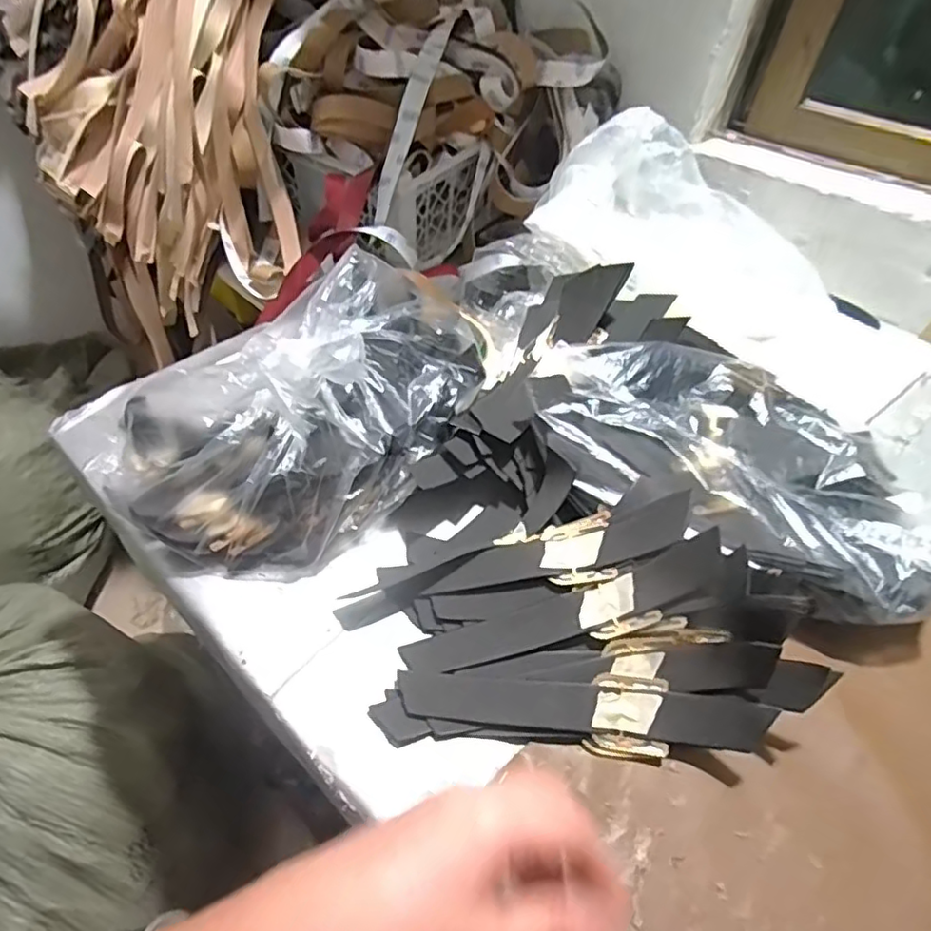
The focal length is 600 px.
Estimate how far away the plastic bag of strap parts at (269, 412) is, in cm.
50.0
